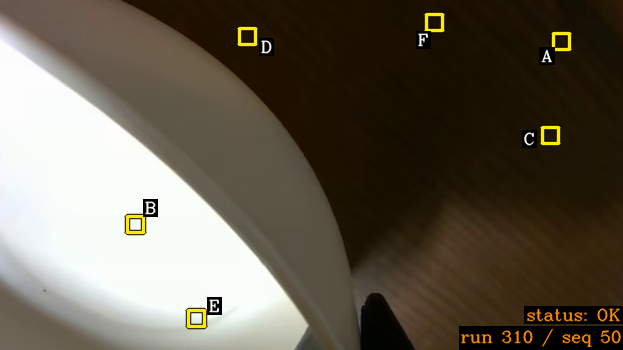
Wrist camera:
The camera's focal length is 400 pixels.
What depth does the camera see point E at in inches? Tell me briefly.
5.6 inches from the camera.
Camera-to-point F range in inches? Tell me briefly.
About 3.7 inches.
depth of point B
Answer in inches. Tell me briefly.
5.1 inches or so.
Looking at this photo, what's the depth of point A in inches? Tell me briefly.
About 3.6 inches from the camera.
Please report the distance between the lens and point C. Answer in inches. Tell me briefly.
About 4.0 inches.
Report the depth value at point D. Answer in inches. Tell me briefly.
Depth: 4.0 inches.
